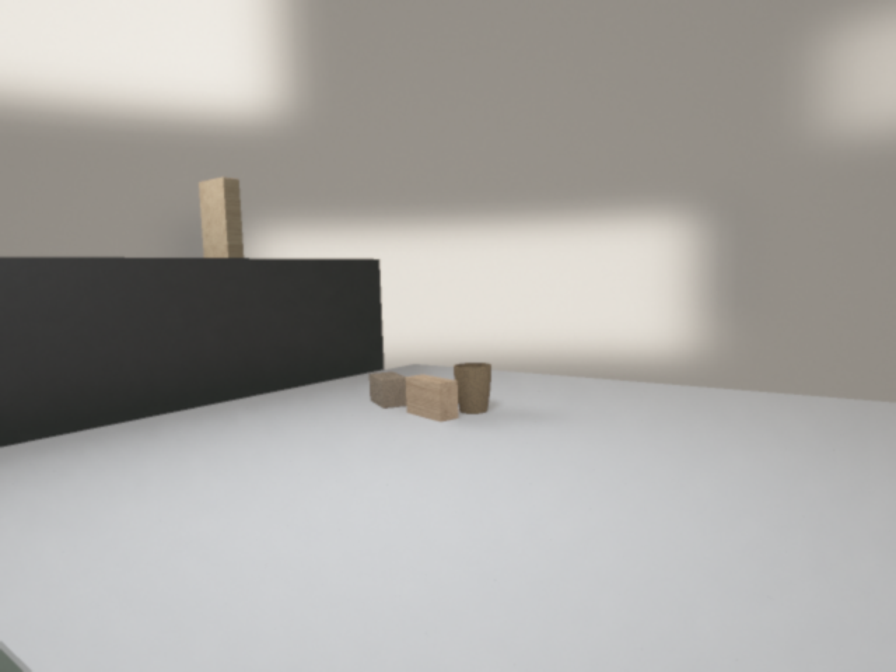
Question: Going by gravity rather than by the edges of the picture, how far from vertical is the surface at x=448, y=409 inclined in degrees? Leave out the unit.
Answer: 0

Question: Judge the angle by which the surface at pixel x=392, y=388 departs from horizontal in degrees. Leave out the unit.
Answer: 90

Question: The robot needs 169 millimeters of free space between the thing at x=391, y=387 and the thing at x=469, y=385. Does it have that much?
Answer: No.

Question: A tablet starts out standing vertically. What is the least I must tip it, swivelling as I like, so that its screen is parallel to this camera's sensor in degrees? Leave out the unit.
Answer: 6

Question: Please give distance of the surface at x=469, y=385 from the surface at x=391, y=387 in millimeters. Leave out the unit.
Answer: 145

